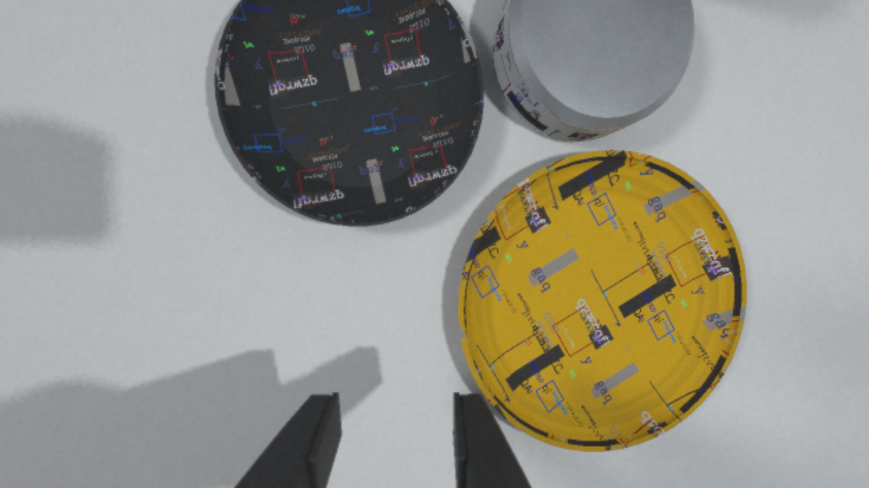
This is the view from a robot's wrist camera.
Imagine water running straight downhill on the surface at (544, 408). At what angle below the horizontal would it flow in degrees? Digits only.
23
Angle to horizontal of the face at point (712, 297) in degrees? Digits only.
25
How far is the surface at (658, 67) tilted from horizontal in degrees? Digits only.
0
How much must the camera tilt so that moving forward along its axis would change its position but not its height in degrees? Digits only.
83
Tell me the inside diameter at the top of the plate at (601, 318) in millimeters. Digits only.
147
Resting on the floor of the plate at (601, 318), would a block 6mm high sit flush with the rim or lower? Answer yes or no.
yes
